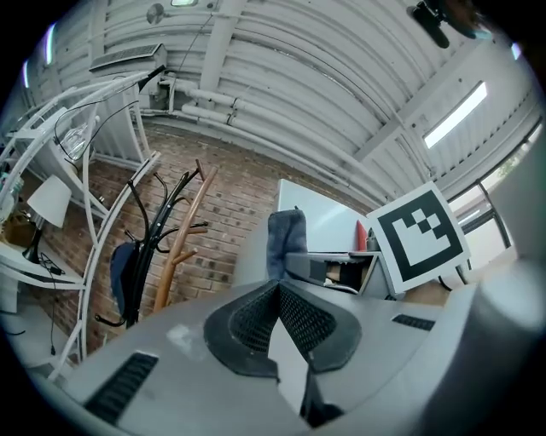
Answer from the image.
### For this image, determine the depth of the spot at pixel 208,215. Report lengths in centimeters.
Roughly 79.0 cm

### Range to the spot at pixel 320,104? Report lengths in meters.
Roughly 1.066 m

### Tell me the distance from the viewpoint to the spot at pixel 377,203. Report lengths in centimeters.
Roughly 174.5 cm

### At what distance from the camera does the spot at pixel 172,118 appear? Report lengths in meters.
Roughly 0.984 m

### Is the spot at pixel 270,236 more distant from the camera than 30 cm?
Nope

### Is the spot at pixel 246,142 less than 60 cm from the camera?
Nope

